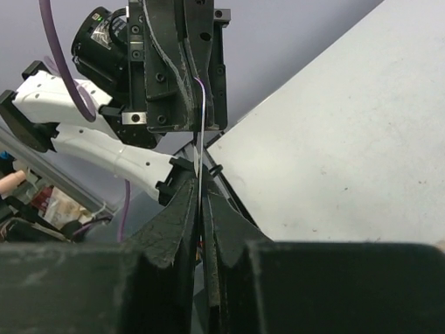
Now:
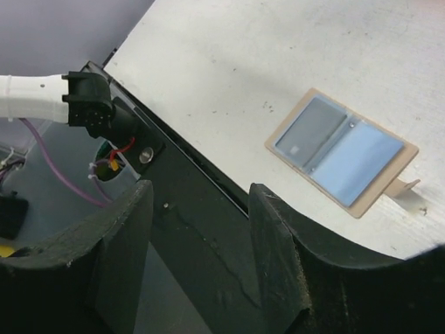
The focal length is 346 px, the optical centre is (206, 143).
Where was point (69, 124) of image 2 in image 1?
[159, 202]
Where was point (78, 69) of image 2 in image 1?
[183, 143]
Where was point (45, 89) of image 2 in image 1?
[149, 168]
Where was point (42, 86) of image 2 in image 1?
[147, 164]
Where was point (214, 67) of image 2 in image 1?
[323, 180]
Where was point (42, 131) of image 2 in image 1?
[133, 195]
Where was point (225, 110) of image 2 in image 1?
[328, 233]
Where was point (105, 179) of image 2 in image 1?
hidden
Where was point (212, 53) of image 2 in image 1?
[323, 164]
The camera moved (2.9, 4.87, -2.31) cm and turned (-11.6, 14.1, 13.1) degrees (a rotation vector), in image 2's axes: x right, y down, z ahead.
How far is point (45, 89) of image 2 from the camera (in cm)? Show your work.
Same point in image 1: (149, 168)
Lens distortion: small
With the camera's turn undone = (149, 168) rotated by (11.6, -14.1, -13.1) degrees = (56, 121)
Parallax in y = 121 - 89 = 32 px
Pixels from centre = 121 - 143 = -22 px
Depth = (focal length * move down - pixels from centre * move ahead) / parallax = (346 * 4.87 - (-22) * (-2.31)) / 32 = (1685.02 - 50.82) / 32 = 1634.2 / 32 = 51.1 cm
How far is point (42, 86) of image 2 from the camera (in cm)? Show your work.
Same point in image 1: (147, 164)
Lens distortion: small
With the camera's turn undone = (147, 164) rotated by (11.6, -14.1, -13.1) degrees = (52, 117)
Parallax in y = 117 - 86 = 31 px
Pixels from centre = 117 - 143 = -26 px
Depth = (focal length * move down - pixels from centre * move ahead) / parallax = (346 * 4.87 - (-26) * (-2.31)) / 31 = (1685.02 - 60.06) / 31 = 1624.96 / 31 = 52.4 cm
